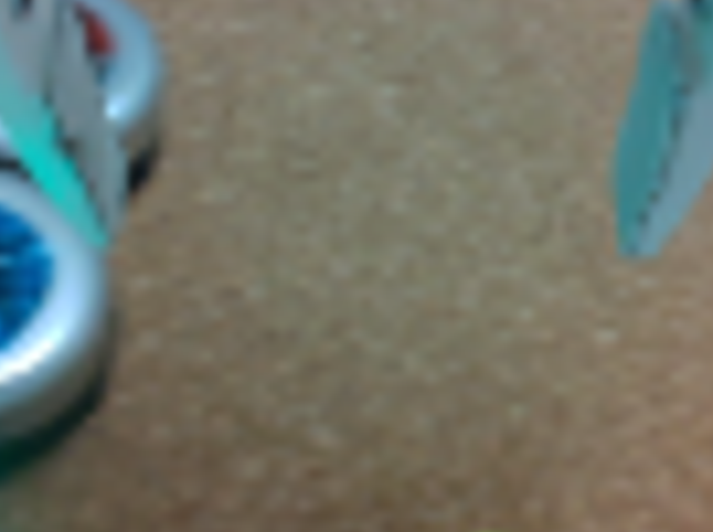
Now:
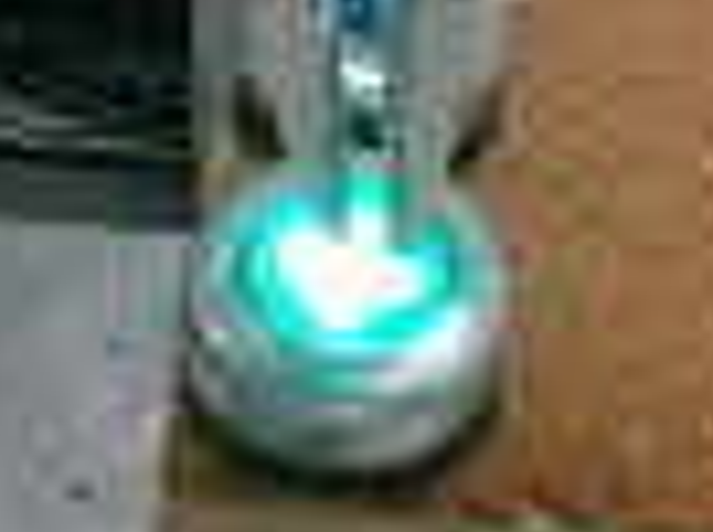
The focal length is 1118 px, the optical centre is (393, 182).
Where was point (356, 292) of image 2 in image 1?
out of view
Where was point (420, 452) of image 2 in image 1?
out of view
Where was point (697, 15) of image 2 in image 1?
[363, 258]
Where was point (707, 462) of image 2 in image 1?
out of view
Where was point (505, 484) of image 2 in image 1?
out of view
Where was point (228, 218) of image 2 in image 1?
out of view
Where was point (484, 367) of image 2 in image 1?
out of view
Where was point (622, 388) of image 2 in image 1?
out of view
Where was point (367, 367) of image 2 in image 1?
out of view
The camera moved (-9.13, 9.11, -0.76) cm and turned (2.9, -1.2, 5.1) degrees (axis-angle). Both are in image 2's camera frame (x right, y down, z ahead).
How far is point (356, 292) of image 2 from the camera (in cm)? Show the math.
In image 1: out of view, so can't triangulate
Depth by eye ≈ 21.7 cm
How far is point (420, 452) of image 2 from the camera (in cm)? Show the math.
In image 1: out of view, so can't triangulate
Depth by eye ≈ 22.0 cm
